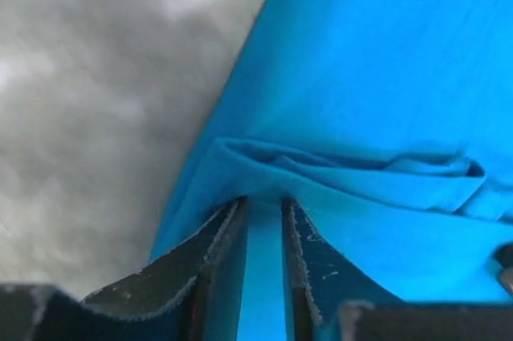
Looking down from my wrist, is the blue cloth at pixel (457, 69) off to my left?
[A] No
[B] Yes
[A] No
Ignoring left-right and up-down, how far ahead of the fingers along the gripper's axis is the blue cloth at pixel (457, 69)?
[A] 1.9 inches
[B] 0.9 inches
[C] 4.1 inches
[A] 1.9 inches
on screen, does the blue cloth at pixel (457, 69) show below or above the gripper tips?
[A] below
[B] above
[B] above
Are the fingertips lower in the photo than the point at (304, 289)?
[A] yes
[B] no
[B] no
